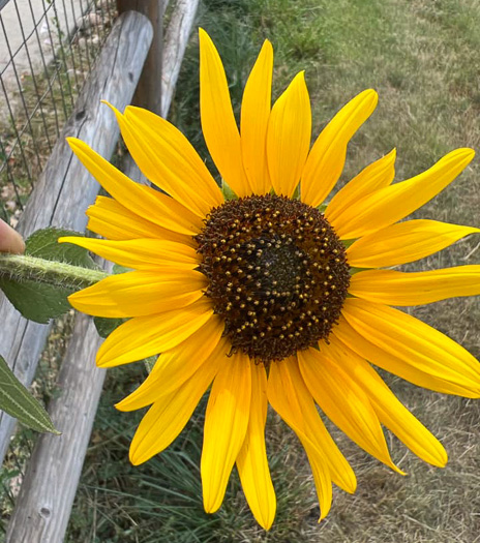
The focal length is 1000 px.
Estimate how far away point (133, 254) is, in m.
0.193
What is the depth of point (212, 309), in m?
0.209
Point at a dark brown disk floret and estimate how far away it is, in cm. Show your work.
Location: (272, 275)
Opposite edges: (245, 199), (299, 348)
Span in pixels = √((299 - 245)² + (348 - 199)²) = 158 px
True span ≈ 3.4 cm
Depth = focal length × true span / span in pixels = 1000 × 3.4 / 158 = 21.5 cm
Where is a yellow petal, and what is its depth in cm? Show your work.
Location: (219, 117)
Opposite edges: (201, 28), (238, 195)
Span in pixels = √((238 - 201)² + (195 - 28)²) = 171 px
True span ≈ 3.6 cm
Depth = focal length × true span / span in pixels = 1000 × 3.6 / 171 = 21.1 cm
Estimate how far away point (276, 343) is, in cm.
21.3
